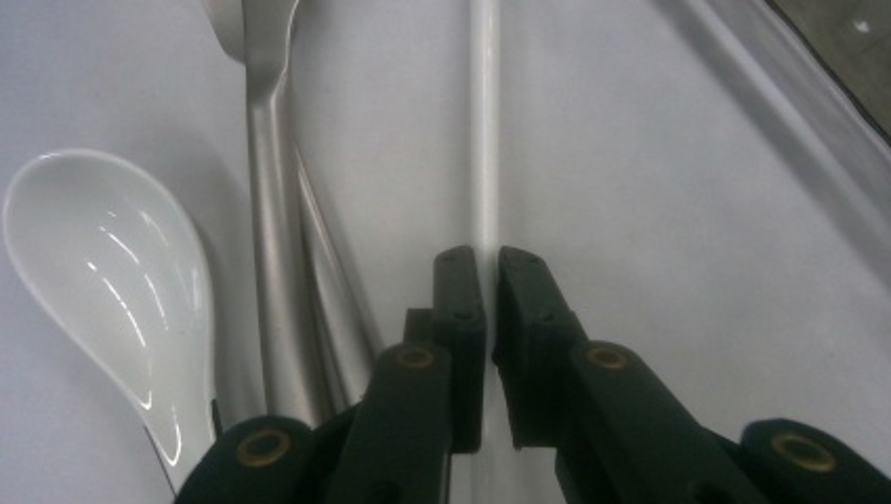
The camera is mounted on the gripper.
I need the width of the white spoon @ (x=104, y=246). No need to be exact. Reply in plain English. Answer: The span of the white spoon @ (x=104, y=246) from edge to edge is 4 cm.
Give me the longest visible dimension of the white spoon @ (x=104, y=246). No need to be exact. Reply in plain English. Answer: Measured end to end, the white spoon @ (x=104, y=246) is approximately 7 cm.
